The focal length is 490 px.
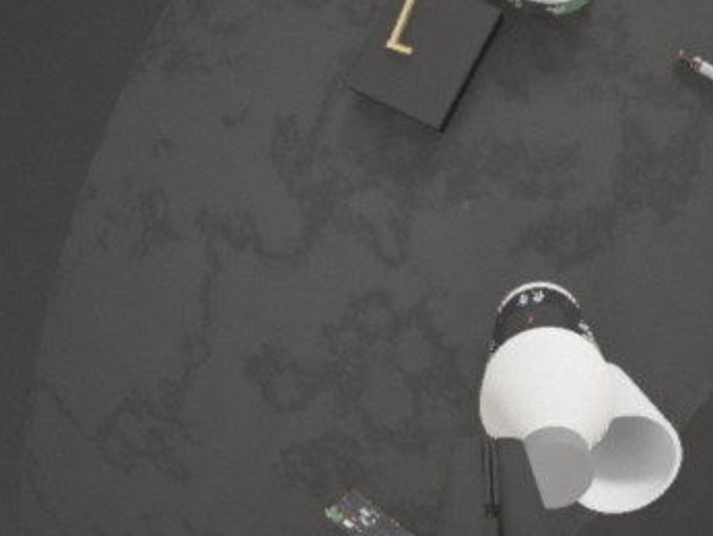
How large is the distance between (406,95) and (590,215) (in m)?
0.16

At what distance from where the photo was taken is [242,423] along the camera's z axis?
18.14 inches

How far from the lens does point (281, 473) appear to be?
0.46m

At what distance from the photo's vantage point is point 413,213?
1.223 feet

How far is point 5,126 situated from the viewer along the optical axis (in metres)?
1.63

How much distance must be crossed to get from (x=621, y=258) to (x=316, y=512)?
373mm

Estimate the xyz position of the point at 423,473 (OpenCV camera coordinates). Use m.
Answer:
(0.055, 0.183, 0.405)

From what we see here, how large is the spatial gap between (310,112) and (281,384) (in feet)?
0.79

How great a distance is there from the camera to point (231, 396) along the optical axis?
459 millimetres

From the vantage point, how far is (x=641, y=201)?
31.3 cm

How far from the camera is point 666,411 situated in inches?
12.87

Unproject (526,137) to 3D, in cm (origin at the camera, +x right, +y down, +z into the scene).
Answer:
(12.4, -9.8, 33.5)

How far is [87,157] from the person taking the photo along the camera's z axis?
1.46 meters
